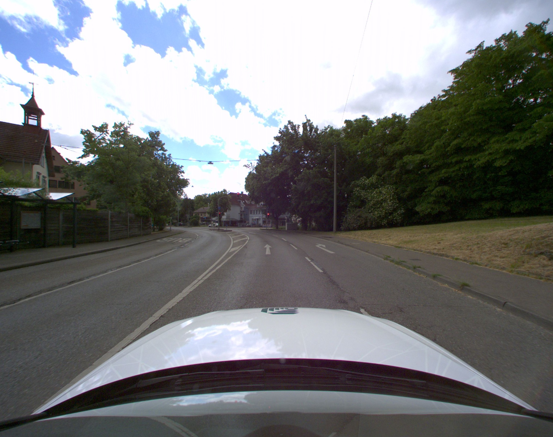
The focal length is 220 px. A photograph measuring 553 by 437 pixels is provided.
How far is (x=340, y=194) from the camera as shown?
33.9 meters

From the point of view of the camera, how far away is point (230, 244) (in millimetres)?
15678

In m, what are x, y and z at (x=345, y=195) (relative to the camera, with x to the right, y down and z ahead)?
(8.52, -2.78, 27.77)

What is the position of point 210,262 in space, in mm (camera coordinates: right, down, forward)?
(-2568, 1678, 8720)

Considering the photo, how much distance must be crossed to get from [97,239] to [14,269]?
7.97 m

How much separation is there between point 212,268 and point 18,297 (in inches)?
170

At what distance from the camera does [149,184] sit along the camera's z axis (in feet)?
84.7

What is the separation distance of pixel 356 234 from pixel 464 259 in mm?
11981

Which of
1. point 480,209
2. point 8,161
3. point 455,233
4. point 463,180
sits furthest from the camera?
point 8,161

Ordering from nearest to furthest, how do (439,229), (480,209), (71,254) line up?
(71,254) < (439,229) < (480,209)

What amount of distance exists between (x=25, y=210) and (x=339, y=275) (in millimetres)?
14580

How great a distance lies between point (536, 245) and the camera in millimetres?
6396

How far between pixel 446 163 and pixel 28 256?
101 feet

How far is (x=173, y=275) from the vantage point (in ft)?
21.3

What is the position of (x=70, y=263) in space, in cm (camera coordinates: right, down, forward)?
(-772, 165, 837)

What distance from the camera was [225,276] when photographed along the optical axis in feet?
20.8

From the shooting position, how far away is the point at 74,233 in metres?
11.5

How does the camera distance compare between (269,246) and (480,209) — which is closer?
(269,246)

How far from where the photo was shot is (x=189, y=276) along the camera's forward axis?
6.43 metres

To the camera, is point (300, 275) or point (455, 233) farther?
point (455, 233)

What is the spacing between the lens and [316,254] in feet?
34.6

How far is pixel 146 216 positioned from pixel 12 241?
40.9 ft

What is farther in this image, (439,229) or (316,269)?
(439,229)
